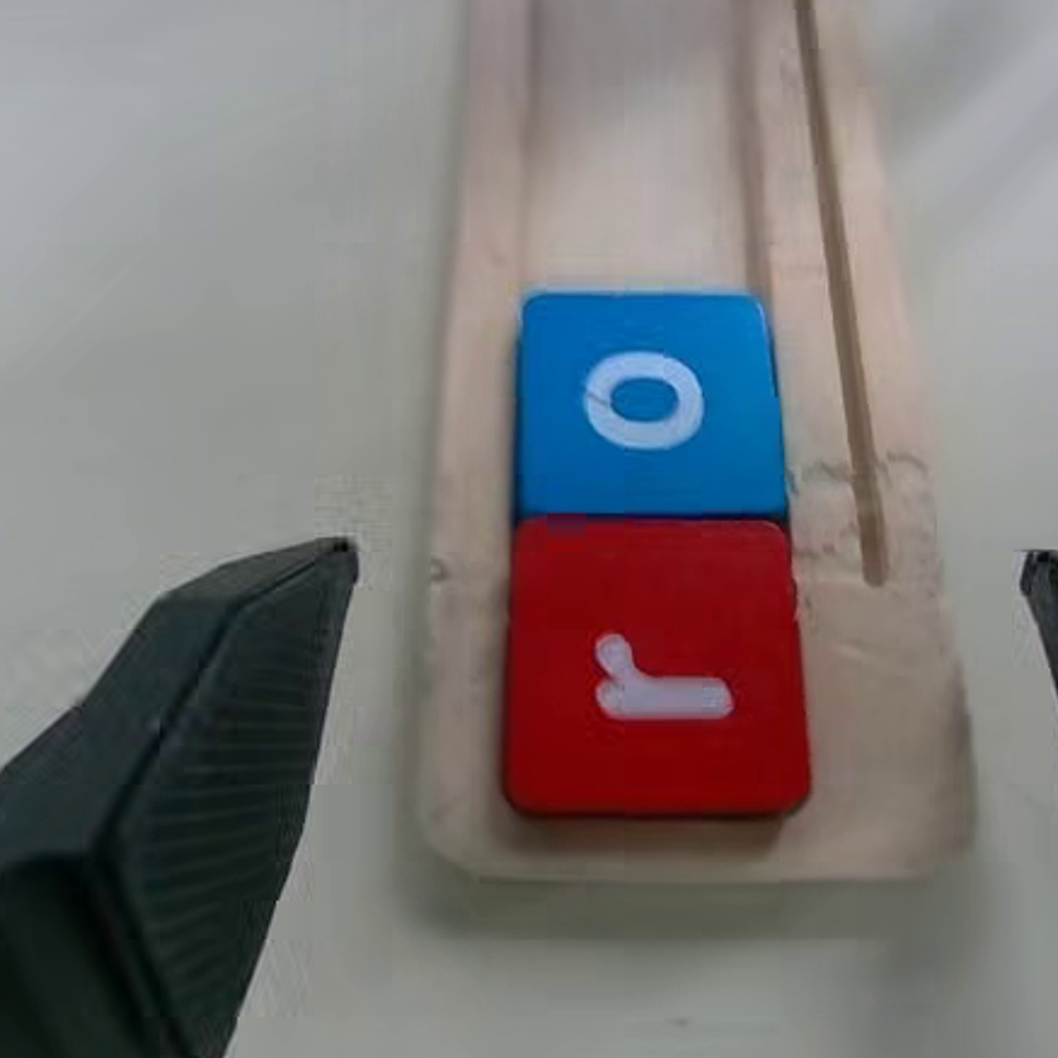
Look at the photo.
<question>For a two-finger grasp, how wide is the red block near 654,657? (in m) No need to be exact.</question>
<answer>About 0.03m</answer>
